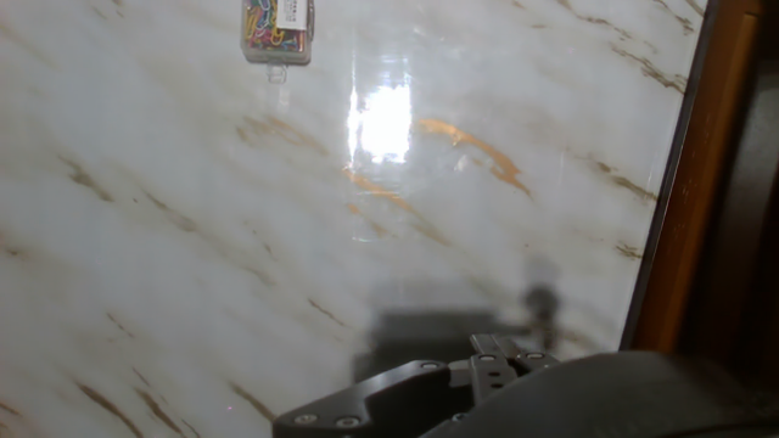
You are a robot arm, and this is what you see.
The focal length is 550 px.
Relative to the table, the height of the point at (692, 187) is 18 mm.
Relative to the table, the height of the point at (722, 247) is 19 mm.
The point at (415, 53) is 0 mm above the table.
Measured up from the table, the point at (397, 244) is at 0 mm.
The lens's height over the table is 450 mm.
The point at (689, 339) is 18 mm above the table.
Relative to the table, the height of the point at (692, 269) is 17 mm.
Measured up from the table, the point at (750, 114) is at 18 mm.
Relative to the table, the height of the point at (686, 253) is 18 mm.
